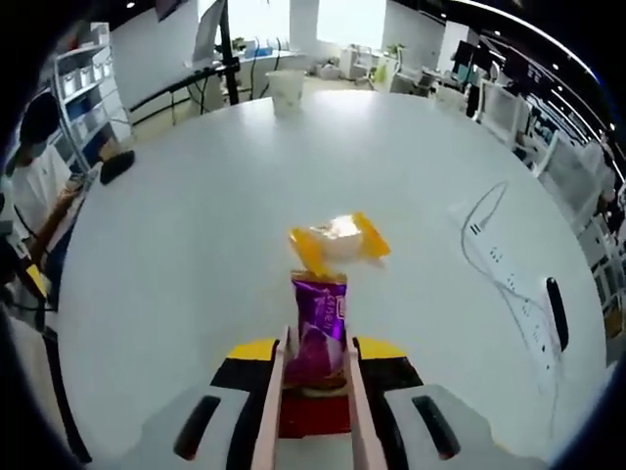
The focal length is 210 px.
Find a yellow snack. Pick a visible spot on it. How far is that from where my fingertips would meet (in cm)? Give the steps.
Where the fingertips would meet: at (333, 327), depth ≈ 12.8 cm
Yellow snack: at (348, 239), depth ≈ 15.9 cm
Forward = object depth − fingertip depth = 15.9 − 12.8 = 3.1 cm
Right of the fingertips ≈ 1.4 cm
Down from the fingertips ≈ -5.8 cm
Total distance = √(forward² + right² + down²) = √(3.1² + 1.4² + (-5.8)²) = 6.7 cm
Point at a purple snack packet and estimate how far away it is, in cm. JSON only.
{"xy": [320, 296], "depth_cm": 13.7}
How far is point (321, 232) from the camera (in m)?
0.165
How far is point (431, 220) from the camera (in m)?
0.206
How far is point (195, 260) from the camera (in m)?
0.167
